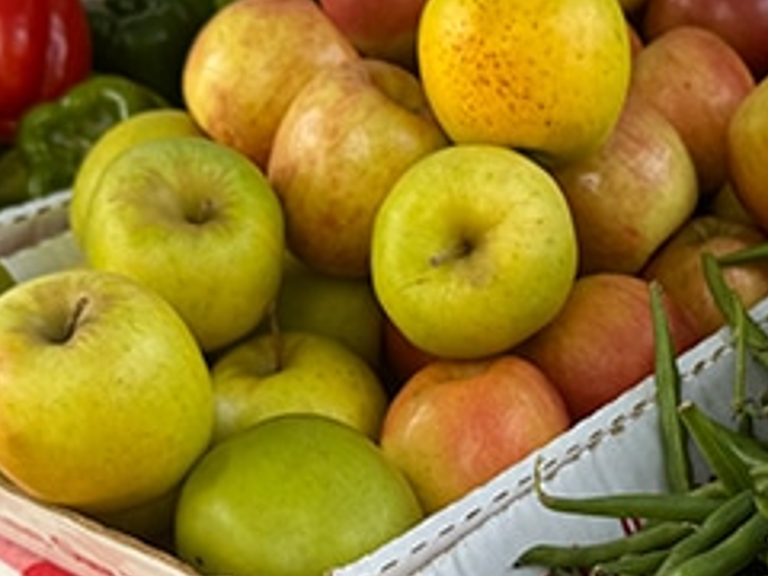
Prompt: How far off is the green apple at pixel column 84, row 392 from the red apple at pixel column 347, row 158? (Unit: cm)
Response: 15.5 centimetres

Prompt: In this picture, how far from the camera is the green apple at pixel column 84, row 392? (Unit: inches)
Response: 25.6 inches

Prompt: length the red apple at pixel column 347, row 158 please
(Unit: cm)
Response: 7.7 centimetres

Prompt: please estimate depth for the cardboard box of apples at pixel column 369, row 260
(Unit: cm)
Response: 77.3 centimetres

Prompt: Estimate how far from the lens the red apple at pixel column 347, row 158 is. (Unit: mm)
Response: 758 millimetres

